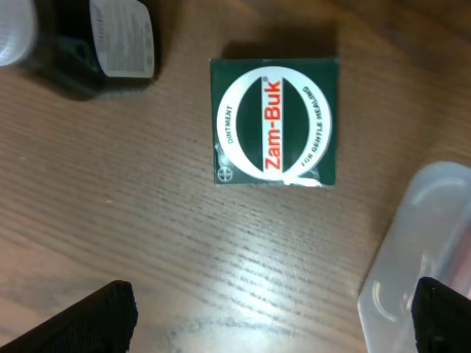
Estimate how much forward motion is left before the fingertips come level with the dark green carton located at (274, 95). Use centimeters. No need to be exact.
9
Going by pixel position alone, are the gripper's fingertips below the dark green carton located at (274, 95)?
yes
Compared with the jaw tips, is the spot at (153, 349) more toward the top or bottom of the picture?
bottom
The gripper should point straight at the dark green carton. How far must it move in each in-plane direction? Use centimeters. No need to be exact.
right: 0 / up: 4
